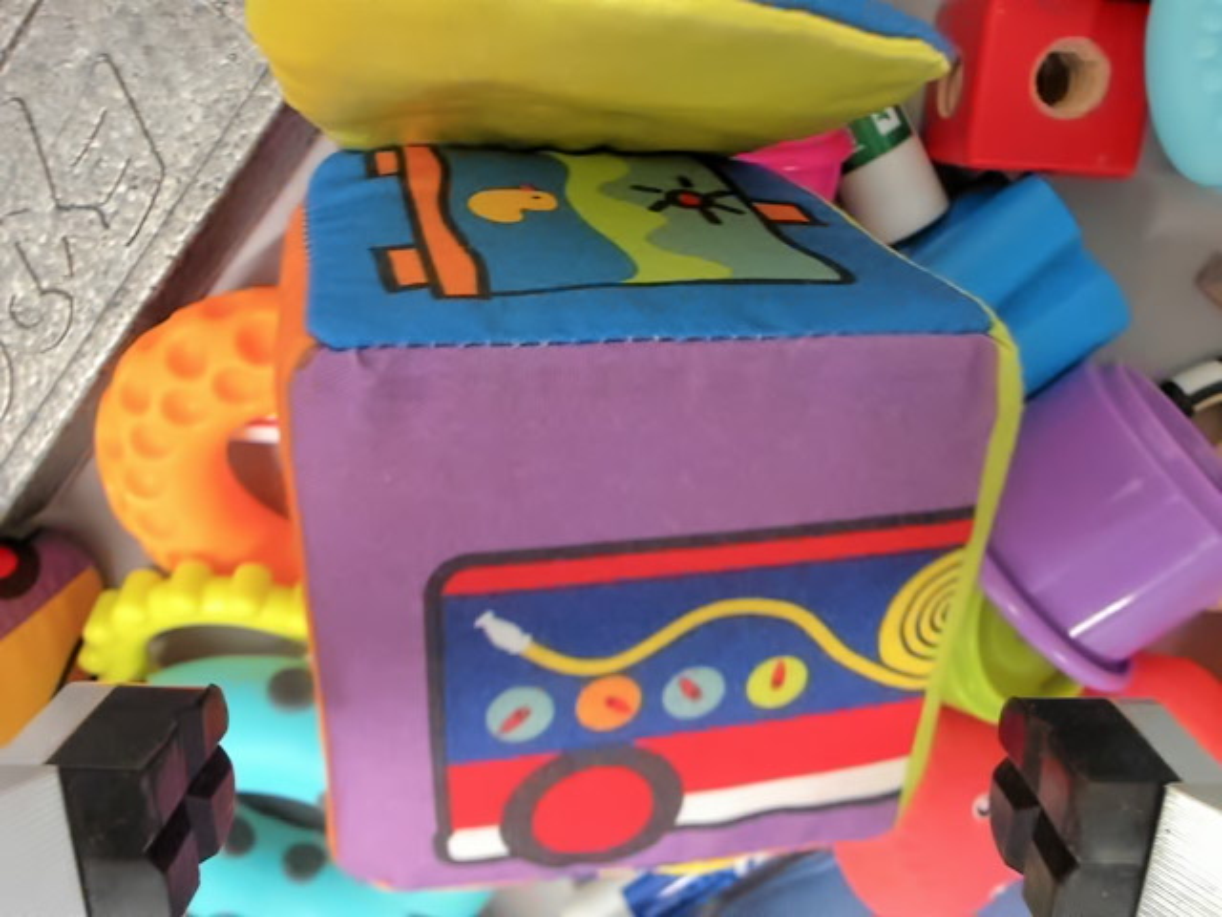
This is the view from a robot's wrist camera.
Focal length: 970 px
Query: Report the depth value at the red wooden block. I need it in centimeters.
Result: 18.4
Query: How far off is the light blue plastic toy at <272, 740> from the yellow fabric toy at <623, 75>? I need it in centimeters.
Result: 14.7
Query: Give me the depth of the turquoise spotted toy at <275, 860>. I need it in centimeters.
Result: 24.0
